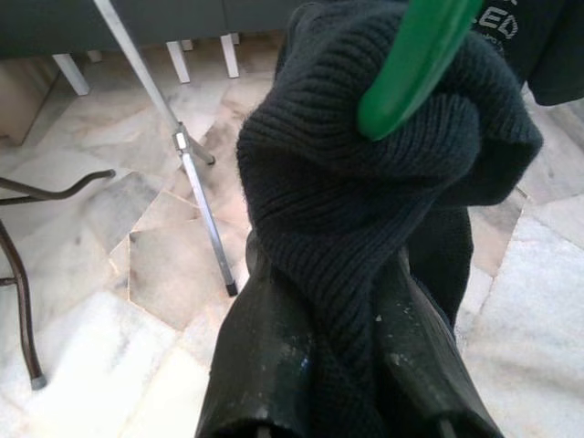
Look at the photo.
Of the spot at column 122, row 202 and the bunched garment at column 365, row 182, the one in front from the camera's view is the bunched garment at column 365, row 182.
